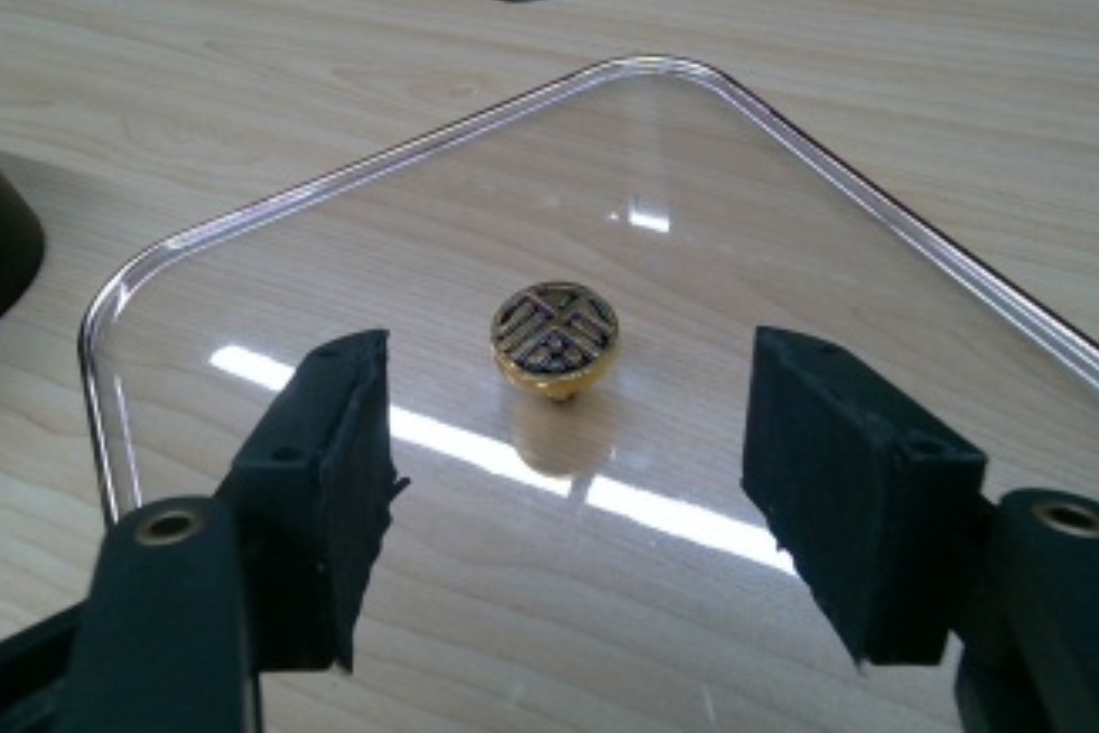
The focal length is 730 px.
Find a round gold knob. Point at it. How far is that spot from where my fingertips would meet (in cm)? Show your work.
Where the fingertips would meet: at (564, 372), depth ≈ 11.2 cm
Round gold knob: at (552, 324), depth ≈ 18.6 cm
Ahead = object depth − fingertip depth = 18.6 − 11.2 = 7.4 cm
Right of the fingertips ≈ 0.3 cm
Down from the fingertips ≈ -0.8 cm
Distance = √(ahead² + right² + down²) = √(7.4² + 0.3² + (-0.8)²) = 7.4 cm
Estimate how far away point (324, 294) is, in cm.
24.0
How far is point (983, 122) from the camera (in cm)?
26.3
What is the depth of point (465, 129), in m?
0.287
